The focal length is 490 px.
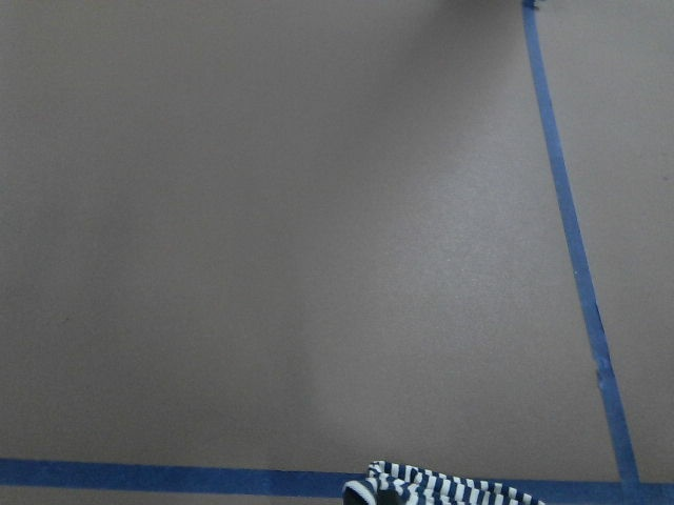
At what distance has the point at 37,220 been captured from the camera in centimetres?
25.4

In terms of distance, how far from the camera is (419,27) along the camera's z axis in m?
0.356

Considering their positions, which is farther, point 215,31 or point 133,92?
point 215,31

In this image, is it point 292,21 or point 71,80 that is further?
point 292,21

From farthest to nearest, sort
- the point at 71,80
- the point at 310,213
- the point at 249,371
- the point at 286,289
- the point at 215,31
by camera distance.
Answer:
the point at 215,31
the point at 71,80
the point at 310,213
the point at 286,289
the point at 249,371

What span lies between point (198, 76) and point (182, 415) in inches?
8.21

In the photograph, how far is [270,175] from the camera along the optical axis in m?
0.282

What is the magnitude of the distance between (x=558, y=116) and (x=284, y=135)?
0.185 meters

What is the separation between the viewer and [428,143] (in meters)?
0.306

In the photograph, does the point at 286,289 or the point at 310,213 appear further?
the point at 310,213

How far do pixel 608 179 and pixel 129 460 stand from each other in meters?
0.310

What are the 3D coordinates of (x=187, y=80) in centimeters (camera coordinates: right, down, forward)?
(-9.4, -11.0, 30.9)

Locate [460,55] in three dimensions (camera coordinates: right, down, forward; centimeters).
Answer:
(8.7, -14.2, 34.7)

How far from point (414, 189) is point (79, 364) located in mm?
196

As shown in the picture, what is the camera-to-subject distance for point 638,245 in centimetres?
28.8

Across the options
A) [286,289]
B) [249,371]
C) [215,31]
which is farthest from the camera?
[215,31]

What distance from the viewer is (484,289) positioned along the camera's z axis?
26.3 cm

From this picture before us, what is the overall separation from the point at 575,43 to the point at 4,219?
39.6 cm

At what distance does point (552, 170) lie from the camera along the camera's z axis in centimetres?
30.7

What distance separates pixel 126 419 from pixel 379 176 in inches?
7.22

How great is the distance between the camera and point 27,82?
0.294 metres

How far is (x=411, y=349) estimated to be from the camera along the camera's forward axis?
243mm

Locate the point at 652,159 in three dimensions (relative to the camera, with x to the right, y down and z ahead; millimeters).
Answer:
(208, -63, 322)
